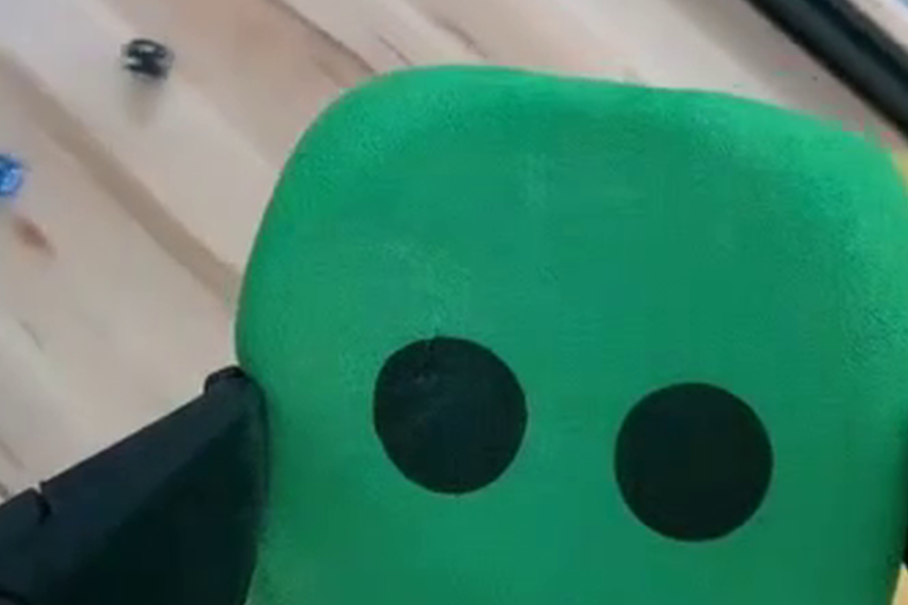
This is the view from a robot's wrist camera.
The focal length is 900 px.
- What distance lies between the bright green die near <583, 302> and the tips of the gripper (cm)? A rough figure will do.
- 2 centimetres
